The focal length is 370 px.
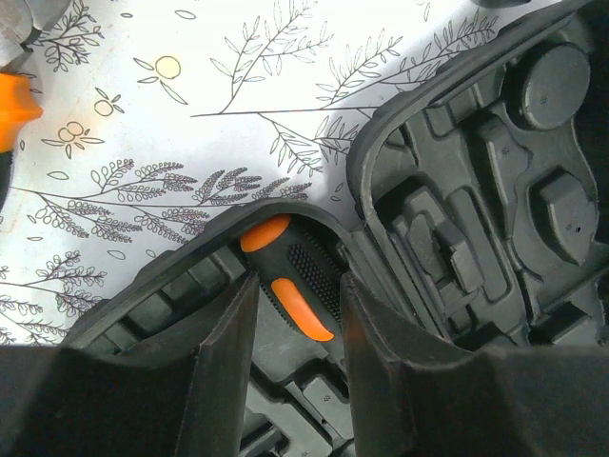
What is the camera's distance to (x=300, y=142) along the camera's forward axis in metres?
0.16

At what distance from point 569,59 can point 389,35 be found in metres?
0.08

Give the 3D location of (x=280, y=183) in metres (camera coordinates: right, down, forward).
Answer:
(-0.011, -0.022, 0.161)

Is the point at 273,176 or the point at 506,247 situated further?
the point at 506,247

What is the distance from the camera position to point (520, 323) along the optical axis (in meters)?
0.23

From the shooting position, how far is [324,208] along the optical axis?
0.17 meters

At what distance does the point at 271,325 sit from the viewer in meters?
0.16

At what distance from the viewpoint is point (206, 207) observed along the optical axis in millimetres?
155

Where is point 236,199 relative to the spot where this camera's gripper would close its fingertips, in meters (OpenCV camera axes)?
(-0.026, -0.033, 0.009)

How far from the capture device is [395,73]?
0.16 meters

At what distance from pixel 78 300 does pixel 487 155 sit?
7.45 inches

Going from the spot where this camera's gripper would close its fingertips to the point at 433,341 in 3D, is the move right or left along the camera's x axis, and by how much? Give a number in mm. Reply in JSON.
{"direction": "right", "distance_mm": 31}

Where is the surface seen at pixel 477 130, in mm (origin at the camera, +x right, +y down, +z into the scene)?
(76, -46, 164)

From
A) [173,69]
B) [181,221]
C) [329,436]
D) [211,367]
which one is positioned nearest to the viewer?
[211,367]

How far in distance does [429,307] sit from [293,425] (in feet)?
0.28

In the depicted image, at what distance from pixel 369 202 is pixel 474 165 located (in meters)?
0.07

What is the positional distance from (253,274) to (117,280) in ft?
0.20

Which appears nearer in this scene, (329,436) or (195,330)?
(195,330)

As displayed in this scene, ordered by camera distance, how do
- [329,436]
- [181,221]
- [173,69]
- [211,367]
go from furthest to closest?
[329,436], [181,221], [173,69], [211,367]

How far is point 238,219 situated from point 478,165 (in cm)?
11.5

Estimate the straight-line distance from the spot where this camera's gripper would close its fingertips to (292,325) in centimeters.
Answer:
2.2

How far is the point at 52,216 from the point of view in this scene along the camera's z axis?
0.14 m

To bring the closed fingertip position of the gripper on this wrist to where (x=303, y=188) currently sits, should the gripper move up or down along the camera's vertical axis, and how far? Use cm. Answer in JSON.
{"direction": "up", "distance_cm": 3.9}

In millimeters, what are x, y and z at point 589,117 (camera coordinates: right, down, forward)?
(136, -55, 175)

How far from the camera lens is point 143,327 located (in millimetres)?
144

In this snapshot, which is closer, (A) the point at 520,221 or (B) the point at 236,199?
(B) the point at 236,199

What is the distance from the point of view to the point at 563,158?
7.34 inches
